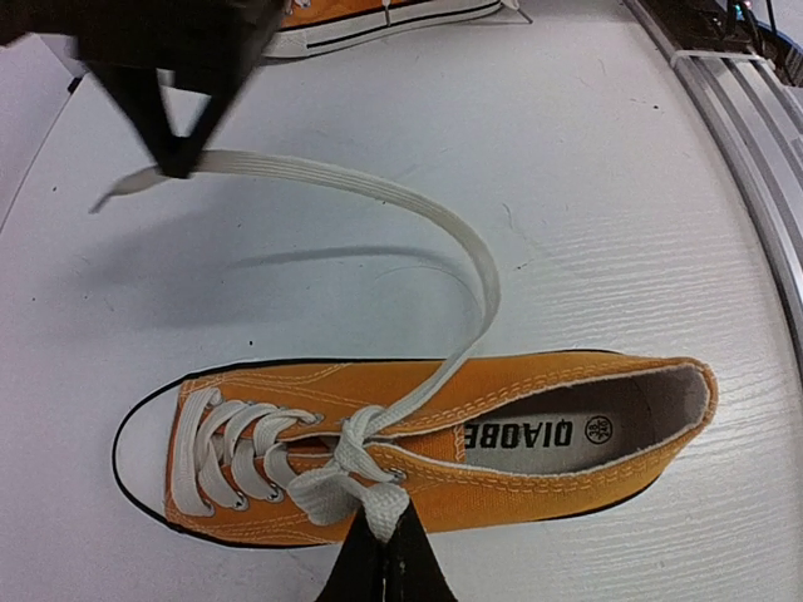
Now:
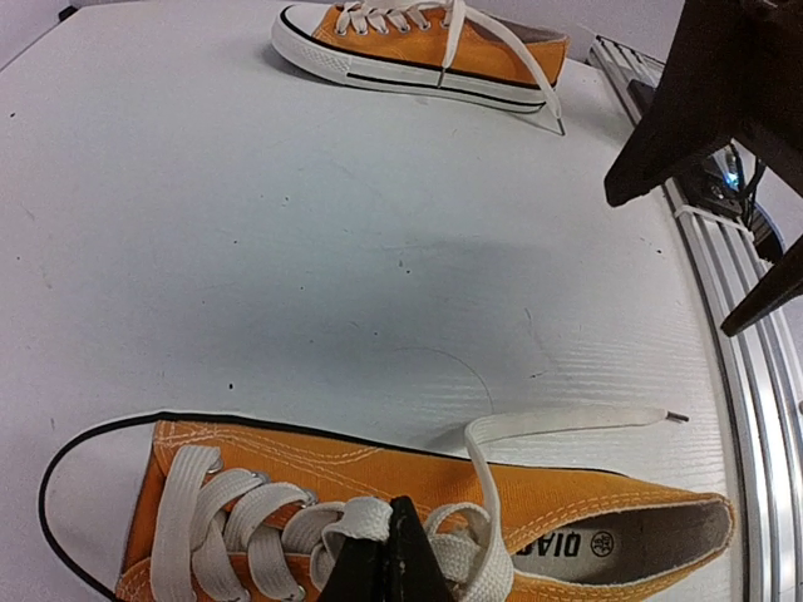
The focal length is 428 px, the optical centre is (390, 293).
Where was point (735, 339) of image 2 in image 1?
[760, 177]
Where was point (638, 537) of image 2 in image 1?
[642, 419]
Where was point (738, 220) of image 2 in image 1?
[749, 50]
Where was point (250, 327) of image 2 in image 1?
[259, 291]
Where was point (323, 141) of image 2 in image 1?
[297, 113]
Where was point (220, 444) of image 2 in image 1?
[222, 386]
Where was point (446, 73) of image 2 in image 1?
[390, 10]
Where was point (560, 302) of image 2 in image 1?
[541, 188]
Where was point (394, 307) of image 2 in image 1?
[375, 238]
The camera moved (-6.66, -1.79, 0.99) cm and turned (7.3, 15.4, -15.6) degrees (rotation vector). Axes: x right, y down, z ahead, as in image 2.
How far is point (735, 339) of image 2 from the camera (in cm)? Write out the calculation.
Same point in image 1: (760, 177)
Lens distortion: too large to triangulate
Depth ≈ 22.3 cm
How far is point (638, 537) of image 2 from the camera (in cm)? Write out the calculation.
Same point in image 1: (642, 419)
Lens distortion: too large to triangulate
Depth ≈ 14.1 cm
